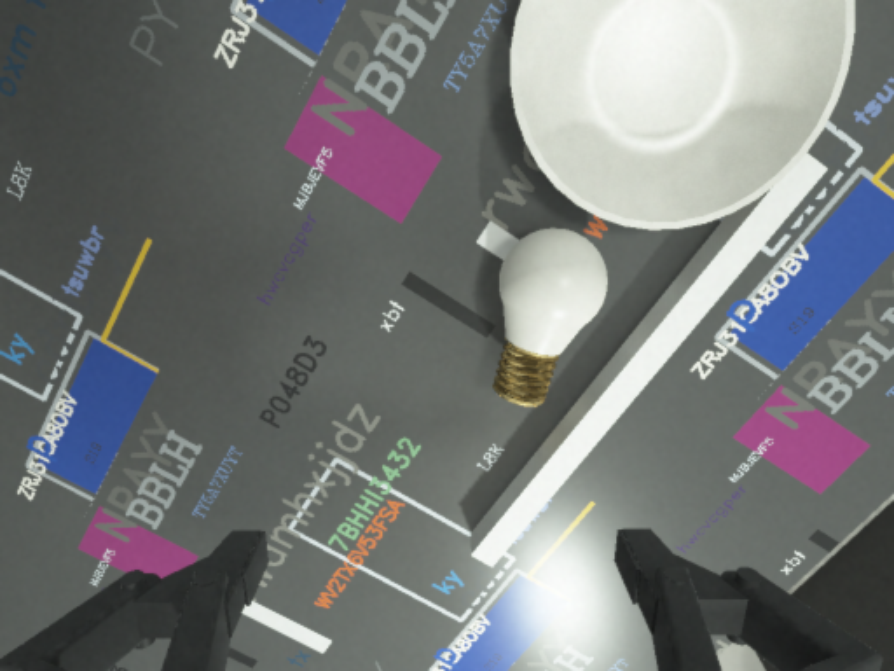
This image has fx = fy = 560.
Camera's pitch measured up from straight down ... 19°
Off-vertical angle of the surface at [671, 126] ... 90°
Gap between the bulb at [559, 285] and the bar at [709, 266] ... 24 millimeters
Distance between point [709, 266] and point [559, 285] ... 75 millimeters
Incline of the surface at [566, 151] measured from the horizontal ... 42°
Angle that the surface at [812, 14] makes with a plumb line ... 42°
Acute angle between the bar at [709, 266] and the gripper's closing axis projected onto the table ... 57°
